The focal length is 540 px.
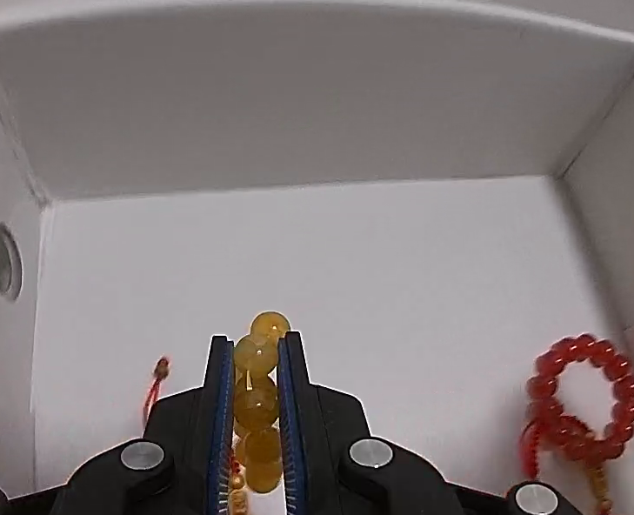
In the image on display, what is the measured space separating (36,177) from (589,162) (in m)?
0.33

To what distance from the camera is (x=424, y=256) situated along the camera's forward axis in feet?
0.95

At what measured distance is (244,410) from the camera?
11.3cm

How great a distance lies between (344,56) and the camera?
0.719 ft

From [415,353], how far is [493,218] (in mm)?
103

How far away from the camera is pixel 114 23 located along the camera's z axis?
0.582 feet

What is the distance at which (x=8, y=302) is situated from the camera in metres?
0.20

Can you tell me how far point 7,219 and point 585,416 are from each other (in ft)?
1.01

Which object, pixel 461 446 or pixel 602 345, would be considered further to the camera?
pixel 602 345

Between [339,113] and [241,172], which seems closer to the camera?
[339,113]

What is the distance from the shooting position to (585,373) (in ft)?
0.89

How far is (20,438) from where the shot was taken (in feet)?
0.63

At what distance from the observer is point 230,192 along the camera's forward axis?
0.29 m

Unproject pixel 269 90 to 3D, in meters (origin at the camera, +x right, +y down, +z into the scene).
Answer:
(-0.020, -0.074, 0.228)

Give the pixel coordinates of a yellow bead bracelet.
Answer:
(258,404)

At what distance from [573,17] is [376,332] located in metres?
0.24

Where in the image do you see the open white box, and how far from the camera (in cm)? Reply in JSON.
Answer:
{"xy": [301, 110], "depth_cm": 24.3}

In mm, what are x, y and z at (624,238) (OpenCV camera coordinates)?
(186, -9, 284)

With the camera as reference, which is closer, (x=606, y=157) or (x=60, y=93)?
(x=60, y=93)
